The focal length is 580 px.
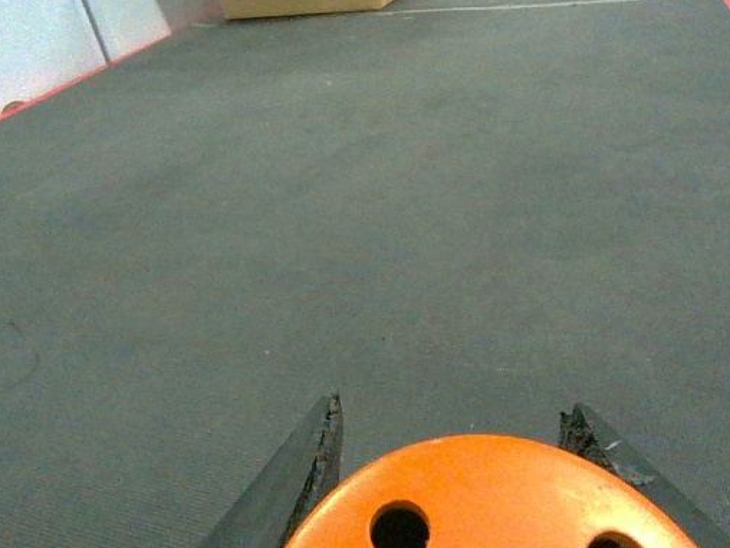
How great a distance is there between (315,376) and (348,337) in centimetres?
4.4

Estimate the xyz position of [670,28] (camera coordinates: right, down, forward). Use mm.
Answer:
(531, -428, 974)

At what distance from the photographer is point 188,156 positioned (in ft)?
2.638

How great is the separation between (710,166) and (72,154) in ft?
2.818

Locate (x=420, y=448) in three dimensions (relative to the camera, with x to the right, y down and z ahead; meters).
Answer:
(0.007, 0.022, 0.071)

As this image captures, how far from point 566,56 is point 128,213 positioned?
716mm

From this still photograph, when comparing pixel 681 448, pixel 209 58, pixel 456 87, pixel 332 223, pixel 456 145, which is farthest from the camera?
pixel 209 58

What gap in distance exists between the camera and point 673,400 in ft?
1.132

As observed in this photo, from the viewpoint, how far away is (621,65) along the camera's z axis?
33.93 inches

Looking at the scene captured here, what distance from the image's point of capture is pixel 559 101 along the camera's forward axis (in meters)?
0.783

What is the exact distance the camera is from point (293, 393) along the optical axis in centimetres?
39.7

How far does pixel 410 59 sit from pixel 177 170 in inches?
19.13

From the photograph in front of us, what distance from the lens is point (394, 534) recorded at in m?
0.066

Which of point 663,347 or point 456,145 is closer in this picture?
point 663,347

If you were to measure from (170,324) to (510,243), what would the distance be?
0.995 feet

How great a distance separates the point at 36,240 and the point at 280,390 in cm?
42.1

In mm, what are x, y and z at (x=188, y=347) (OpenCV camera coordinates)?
(-139, 58, 457)

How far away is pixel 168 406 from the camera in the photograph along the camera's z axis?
15.98 inches

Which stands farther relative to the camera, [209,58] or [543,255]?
[209,58]

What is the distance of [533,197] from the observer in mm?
575

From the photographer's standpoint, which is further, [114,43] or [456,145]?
[114,43]

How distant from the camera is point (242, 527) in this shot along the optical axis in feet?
0.245

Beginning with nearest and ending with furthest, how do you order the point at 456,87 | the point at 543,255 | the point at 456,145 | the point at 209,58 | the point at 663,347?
the point at 663,347 < the point at 543,255 < the point at 456,145 < the point at 456,87 < the point at 209,58
